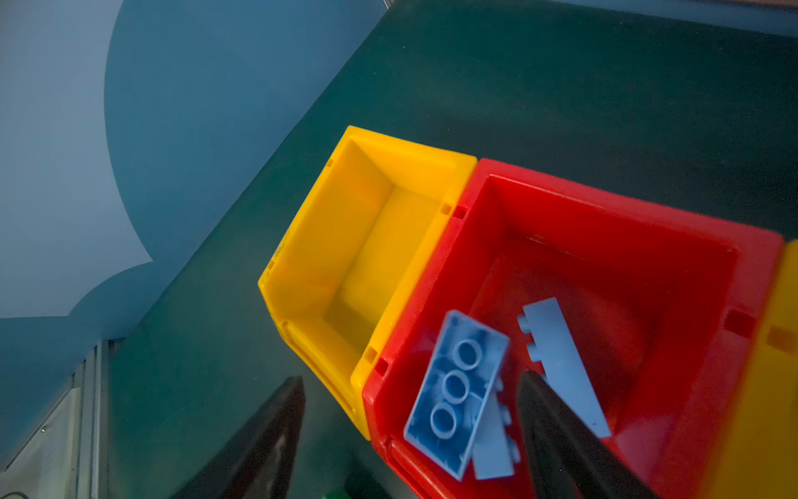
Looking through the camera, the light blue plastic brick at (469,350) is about 15.7 centimetres away.
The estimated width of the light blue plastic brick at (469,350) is 3.4 centimetres.
